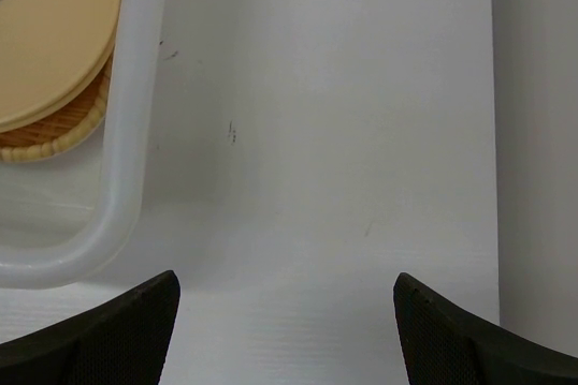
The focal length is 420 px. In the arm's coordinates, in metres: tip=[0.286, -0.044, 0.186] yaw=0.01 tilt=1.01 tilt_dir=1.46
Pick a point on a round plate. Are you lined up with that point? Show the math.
Round plate: at (30, 34)
Spot straight below the gripper: (251, 281)
Gap right in the picture ≈ -0.150 m
Gap up in the picture ≈ 0.159 m
Picture right, in the arm's axes = (cos(yaw), sin(yaw)) = (cos(0.01), sin(0.01)) = (1.000, 0.010)
Picture up, in the arm's axes = (-sin(yaw), cos(yaw)) = (-0.010, 1.000)
Move = gap right × picture right + gap up × picture up = -0.150 × (1.000, 0.010) + 0.159 × (-0.010, 1.000) = (-0.152, 0.158) m
New position = tip + move = (0.286, -0.044) + (-0.152, 0.158) = (0.134, 0.114) m
Distance to move = √((-0.152)² + 0.158²) = 0.219 m
Lined up (within 0.02 m)? 0.219 ≥ 0.02, so no
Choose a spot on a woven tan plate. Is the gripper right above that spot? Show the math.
Woven tan plate: at (54, 134)
Spot straight below the gripper: (251, 281)
Gap right in the picture ≈ -0.136 m
Gap up in the picture ≈ 0.095 m
Picture right, in the arm's axes = (cos(yaw), sin(yaw)) = (cos(0.01), sin(0.01)) = (1.000, 0.010)
Picture up, in the arm's axes = (-sin(yaw), cos(yaw)) = (-0.010, 1.000)
Move = gap right × picture right + gap up × picture up = -0.136 × (1.000, 0.010) + 0.095 × (-0.010, 1.000) = (-0.137, 0.094) m
New position = tip + move = (0.286, -0.044) + (-0.137, 0.094) = (0.149, 0.050) m
Distance to move = √((-0.137)² + 0.094²) = 0.166 m
Lined up (within 0.02 m)? 0.166 ≥ 0.02, so no
